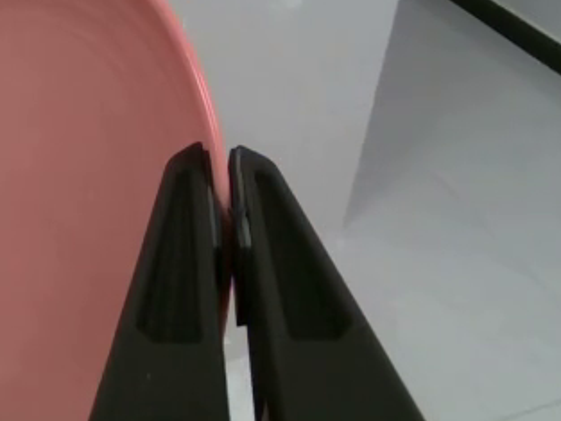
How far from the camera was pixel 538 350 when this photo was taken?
1222mm

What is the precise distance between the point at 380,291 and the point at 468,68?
850 mm

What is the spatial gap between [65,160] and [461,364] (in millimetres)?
1139

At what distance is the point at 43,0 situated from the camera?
14.3cm

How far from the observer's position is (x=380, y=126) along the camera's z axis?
158.1 cm

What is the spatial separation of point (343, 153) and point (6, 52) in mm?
1219

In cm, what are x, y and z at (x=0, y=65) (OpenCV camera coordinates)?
(-8.0, -4.1, 15.3)

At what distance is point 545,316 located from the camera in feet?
4.179

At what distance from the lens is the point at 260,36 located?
3.378ft

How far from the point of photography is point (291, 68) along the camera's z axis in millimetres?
1113

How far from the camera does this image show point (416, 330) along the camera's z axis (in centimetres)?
121.4

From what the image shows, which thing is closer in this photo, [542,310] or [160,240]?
[160,240]

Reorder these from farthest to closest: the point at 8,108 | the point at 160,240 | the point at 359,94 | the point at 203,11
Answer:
the point at 359,94 → the point at 203,11 → the point at 8,108 → the point at 160,240

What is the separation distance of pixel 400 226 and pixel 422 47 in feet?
2.347

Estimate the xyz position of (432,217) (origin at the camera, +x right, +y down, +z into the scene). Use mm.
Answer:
(333, 15, 1402)

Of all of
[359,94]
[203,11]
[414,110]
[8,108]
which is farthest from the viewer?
[414,110]

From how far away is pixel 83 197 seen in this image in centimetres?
15.1

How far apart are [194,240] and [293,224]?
0.73 inches

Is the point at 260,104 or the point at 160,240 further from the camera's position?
the point at 260,104

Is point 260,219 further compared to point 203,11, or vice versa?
point 203,11

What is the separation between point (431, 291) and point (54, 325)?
3.876ft

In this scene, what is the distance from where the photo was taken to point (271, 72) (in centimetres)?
110.0

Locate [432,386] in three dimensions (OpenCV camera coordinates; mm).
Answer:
(269, 321, 1146)
